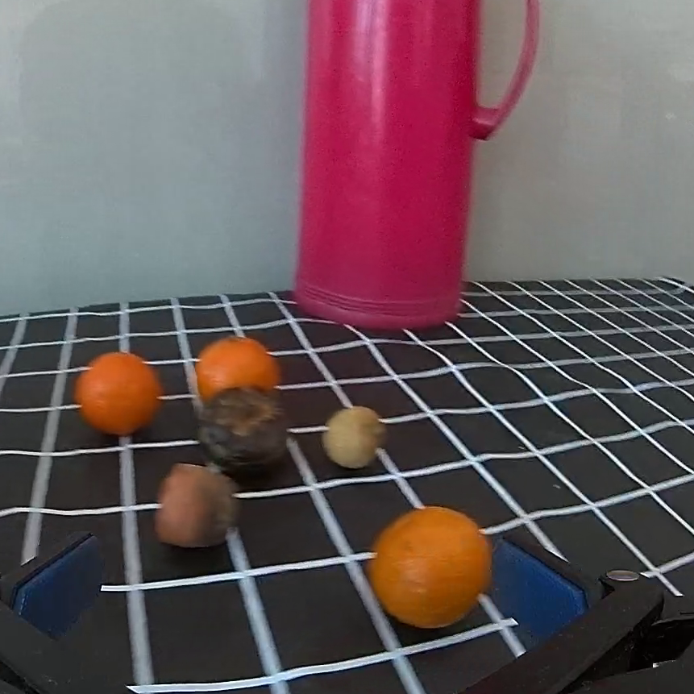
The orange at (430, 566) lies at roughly 7in from the camera.
